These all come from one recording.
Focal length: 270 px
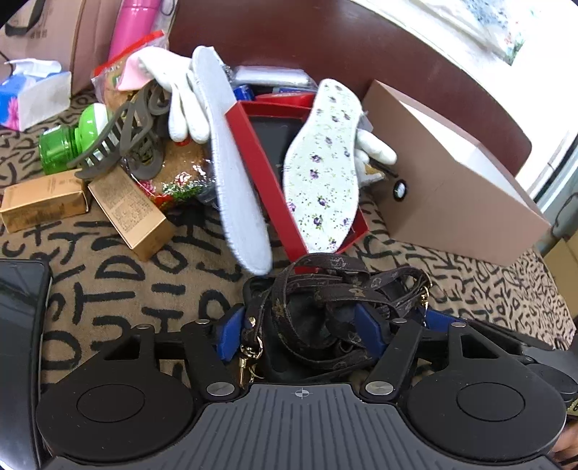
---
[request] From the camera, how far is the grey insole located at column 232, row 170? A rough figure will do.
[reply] around 6 inches
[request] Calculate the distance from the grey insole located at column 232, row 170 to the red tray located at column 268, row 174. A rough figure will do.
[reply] around 1 inch
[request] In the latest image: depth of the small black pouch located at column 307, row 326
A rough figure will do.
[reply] around 5 inches
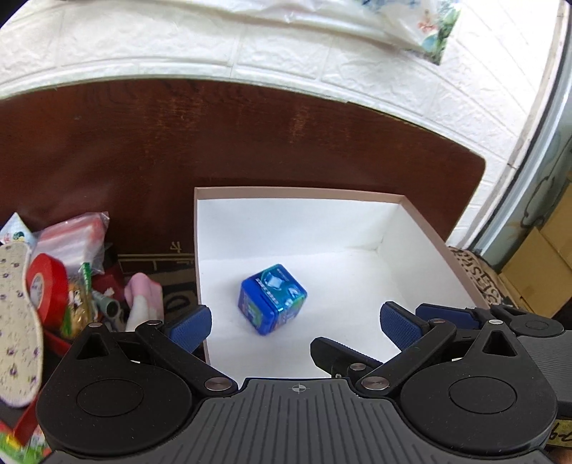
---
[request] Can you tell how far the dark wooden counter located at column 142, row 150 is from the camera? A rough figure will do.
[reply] around 9 inches
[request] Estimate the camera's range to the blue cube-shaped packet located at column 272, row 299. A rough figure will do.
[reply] around 11 inches
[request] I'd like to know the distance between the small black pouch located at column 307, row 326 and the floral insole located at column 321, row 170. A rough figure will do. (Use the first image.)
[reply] around 5 inches
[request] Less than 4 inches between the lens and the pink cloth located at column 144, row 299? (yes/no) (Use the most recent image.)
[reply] no
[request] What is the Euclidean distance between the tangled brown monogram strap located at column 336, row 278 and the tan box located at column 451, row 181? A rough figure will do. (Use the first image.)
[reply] around 7 inches
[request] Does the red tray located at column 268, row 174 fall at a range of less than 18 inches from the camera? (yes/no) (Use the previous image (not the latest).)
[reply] yes
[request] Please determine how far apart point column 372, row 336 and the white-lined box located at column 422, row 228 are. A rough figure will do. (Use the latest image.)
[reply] around 7 inches
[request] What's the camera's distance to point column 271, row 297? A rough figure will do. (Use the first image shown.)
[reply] around 5 inches
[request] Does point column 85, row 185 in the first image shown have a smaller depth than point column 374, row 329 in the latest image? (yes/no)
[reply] yes
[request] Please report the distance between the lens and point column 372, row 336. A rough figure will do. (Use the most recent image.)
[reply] around 13 inches
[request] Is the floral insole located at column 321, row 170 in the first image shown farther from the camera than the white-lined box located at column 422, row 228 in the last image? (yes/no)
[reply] no
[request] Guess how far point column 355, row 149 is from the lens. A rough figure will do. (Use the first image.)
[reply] around 11 inches
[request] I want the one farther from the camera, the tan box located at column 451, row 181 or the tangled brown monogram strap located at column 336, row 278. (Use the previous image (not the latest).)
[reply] the tan box
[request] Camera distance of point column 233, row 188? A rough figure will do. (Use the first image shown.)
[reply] around 6 inches
